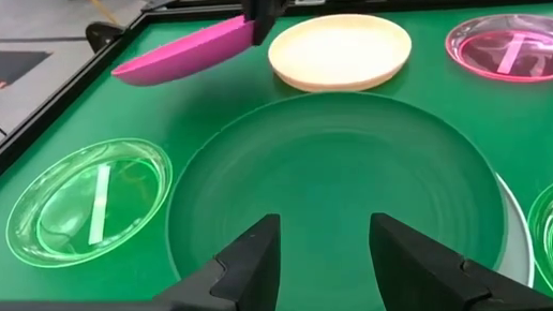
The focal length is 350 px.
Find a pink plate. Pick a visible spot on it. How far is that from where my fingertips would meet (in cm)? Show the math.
Where the fingertips would meet: pixel (324, 235), depth ≈ 11.0 cm
Pink plate: pixel (207, 47), depth ≈ 34.4 cm
Ahead = object depth - fingertip depth = 34.4 - 11.0 = 23.4 cm
Right of the fingertips ≈ -9.4 cm
Down from the fingertips ≈ -14.6 cm
Straight-line distance = √(ahead² + right² + down²) = √(23.4² + (-9.4)² + (-14.6)²) = 29.1 cm
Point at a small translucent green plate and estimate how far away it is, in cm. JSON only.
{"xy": [90, 202], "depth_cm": 34.5}
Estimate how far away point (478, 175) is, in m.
0.27
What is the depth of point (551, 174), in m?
0.29
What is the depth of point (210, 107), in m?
0.43
